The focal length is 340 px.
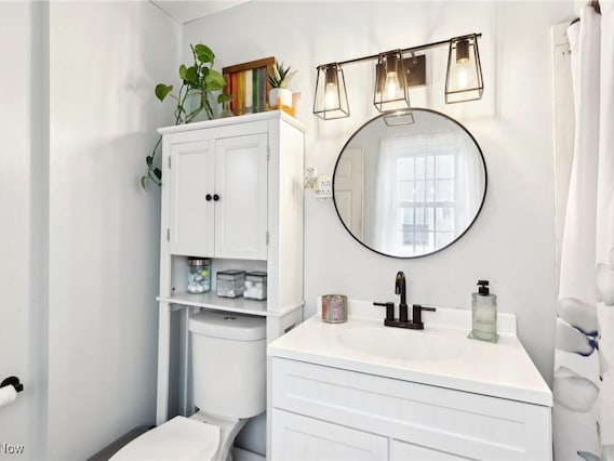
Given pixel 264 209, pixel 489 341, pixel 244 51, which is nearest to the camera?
pixel 489 341

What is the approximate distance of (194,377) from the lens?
164 cm

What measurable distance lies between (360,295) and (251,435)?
943 mm

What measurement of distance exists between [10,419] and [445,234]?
186 cm

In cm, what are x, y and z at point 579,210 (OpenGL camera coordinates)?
(90, 7, -112)

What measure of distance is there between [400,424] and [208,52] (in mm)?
1740

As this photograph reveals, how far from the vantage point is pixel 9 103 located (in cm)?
131

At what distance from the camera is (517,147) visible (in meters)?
1.33

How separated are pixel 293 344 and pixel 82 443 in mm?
1105

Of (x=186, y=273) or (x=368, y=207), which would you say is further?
(x=186, y=273)

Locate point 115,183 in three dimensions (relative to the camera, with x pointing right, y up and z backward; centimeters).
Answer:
(-92, 23, -166)

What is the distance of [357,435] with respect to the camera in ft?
3.47

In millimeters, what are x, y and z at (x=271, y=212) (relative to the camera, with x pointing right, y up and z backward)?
(-152, 77, -1489)

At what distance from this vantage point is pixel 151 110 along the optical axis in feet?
6.11

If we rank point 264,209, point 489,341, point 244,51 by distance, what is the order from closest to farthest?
point 489,341, point 264,209, point 244,51

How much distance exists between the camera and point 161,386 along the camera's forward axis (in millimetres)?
1709

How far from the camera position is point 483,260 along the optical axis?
138cm

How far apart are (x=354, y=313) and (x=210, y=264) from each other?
823 mm

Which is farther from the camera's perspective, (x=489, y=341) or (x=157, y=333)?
(x=157, y=333)

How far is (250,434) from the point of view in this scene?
1.77 m

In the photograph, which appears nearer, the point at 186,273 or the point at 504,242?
the point at 504,242

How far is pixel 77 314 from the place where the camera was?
1488 mm

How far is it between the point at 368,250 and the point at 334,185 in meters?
0.34
